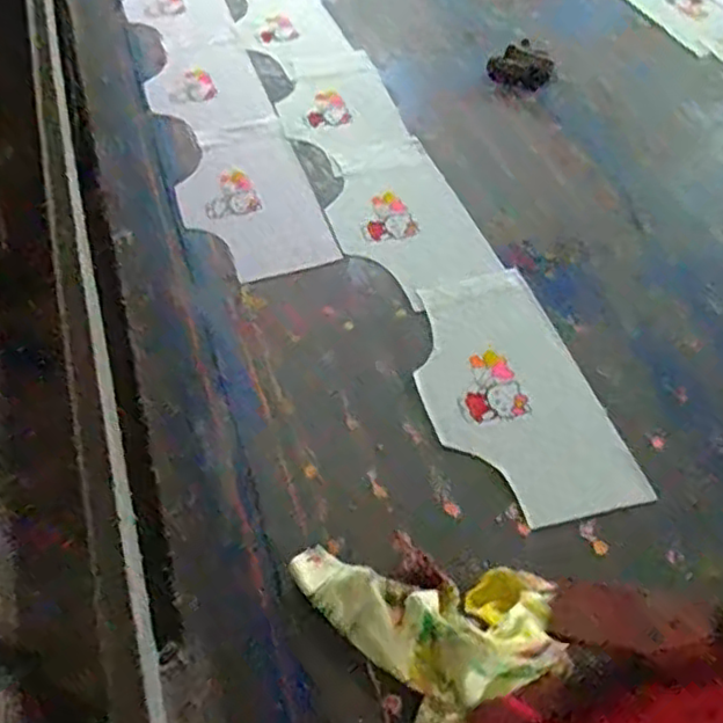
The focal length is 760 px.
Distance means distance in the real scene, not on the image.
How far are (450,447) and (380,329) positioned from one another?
0.162 m

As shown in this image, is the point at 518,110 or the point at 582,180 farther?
the point at 518,110

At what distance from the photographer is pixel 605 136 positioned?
0.975 m

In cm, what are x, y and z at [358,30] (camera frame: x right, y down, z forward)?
(-0.3, -50.1, 118.6)

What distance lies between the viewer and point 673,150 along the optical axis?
37.56 inches

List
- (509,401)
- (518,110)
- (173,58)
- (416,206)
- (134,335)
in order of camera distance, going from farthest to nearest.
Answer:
1. (173,58)
2. (518,110)
3. (416,206)
4. (134,335)
5. (509,401)

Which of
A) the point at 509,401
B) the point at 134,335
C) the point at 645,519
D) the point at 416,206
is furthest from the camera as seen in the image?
the point at 416,206

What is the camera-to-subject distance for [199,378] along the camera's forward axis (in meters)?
0.755

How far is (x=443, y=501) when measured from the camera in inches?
24.97

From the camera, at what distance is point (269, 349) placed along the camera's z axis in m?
0.774

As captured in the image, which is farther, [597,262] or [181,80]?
[181,80]

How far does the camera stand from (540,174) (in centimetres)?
94.1

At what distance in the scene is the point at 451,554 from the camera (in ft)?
1.974

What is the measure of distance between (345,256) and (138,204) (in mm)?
270

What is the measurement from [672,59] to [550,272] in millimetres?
519

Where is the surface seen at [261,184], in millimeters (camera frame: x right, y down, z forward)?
(-121, -214, 946)

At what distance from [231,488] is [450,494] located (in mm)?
196

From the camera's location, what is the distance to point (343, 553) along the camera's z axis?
0.604 metres

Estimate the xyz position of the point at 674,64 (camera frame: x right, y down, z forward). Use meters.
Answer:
(0.459, -0.434, 1.112)

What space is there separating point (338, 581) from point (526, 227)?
0.495m

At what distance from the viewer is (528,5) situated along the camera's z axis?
47.72 inches

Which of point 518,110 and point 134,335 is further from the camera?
point 518,110

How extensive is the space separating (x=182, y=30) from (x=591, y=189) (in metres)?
0.712
